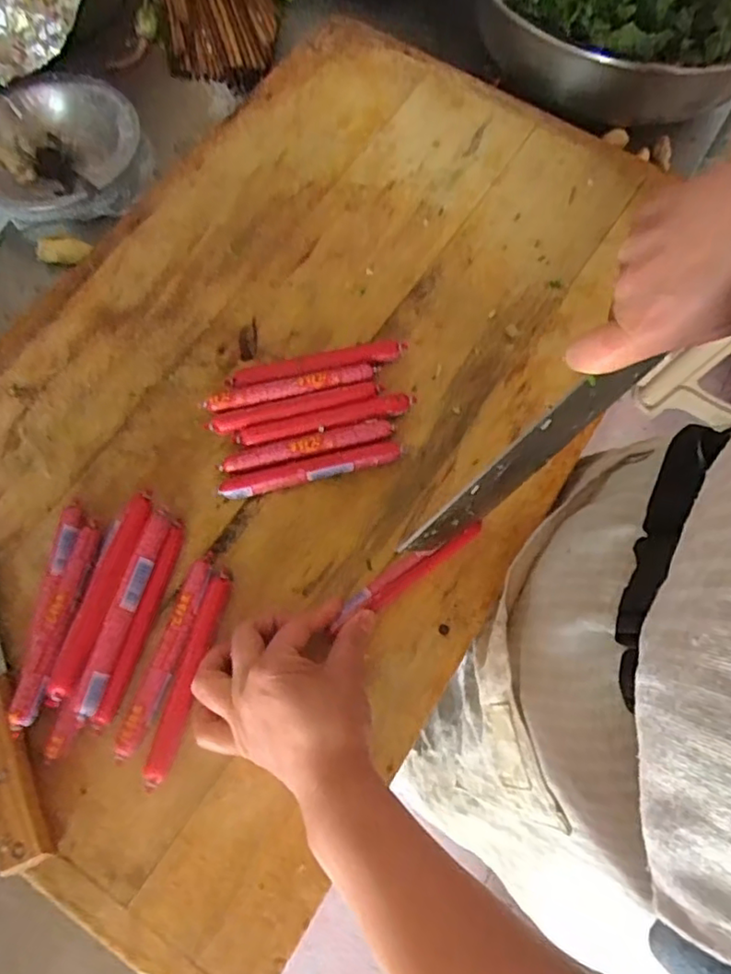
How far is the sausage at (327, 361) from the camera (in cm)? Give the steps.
Endpoints: (233, 375), (404, 348)
Physical span ≈ 14.0 cm
Apparent span = √((404 - 233)² + (375 - 348)²) = 173 px
Focal length ≈ 620 px
Depth = focal length × physical span / apparent span = 620 × 14.0 / 173 = 50.2 cm
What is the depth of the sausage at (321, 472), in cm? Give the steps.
Endpoints: (218, 492), (401, 449)
Physical span ≈ 14.2 cm
Apparent span = √((401 - 218)² + (492 - 449)²) = 188 px
Depth = focal length × physical span / apparent span = 620 × 14.2 / 188 = 46.8 cm
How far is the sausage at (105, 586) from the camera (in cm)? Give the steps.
Endpoints: (143, 494), (53, 702)
Physical span ≈ 15.5 cm
Apparent span = √((143 - 53)² + (702 - 494)²) = 227 px
Depth = focal length × physical span / apparent span = 620 × 15.5 / 227 = 42.3 cm
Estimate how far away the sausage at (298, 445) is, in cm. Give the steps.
Endpoints: (220, 468), (394, 426)
Physical span ≈ 13.7 cm
Apparent span = √((394 - 220)² + (468 - 426)²) = 179 px
Depth = focal length × physical span / apparent span = 620 × 13.7 / 179 = 47.5 cm
